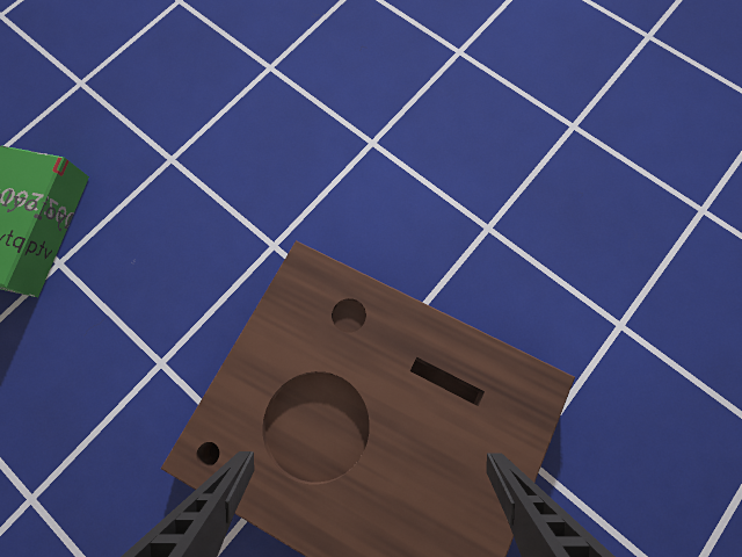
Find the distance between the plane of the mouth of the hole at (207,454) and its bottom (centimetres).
1.2

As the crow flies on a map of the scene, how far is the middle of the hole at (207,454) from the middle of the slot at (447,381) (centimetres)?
8.0

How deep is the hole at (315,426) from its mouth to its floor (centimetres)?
0.5

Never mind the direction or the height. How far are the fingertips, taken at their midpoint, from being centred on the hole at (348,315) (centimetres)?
4.5

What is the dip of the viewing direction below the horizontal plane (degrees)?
74

